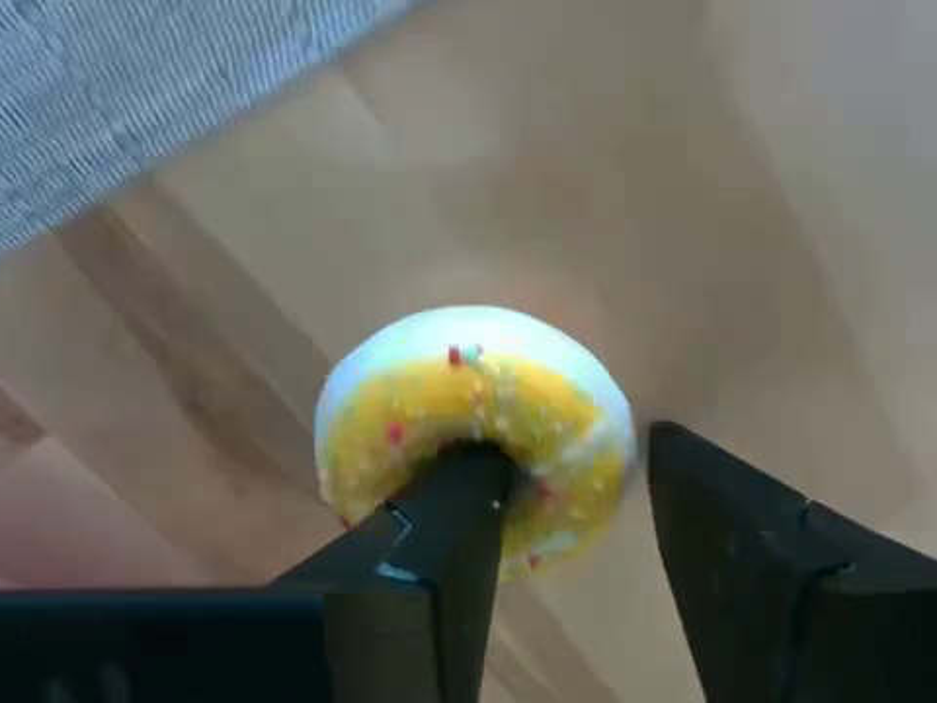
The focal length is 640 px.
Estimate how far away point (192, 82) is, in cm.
9.4
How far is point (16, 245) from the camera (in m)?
0.106
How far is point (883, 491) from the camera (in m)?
0.118
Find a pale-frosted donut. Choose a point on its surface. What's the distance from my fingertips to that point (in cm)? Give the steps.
Where the fingertips would meet: at (592, 460), depth ≈ 10.9 cm
Pale-frosted donut: at (467, 372), depth ≈ 9.2 cm
Forward = object depth - fingertip depth = 9.2 - 10.9 = -1.7 cm
Right of the fingertips ≈ -2.0 cm
Down from the fingertips ≈ -1.6 cm
Distance = √(forward² + right² + down²) = √((-1.7)² + (-2.0)² + (-1.6)²) = 3.1 cm
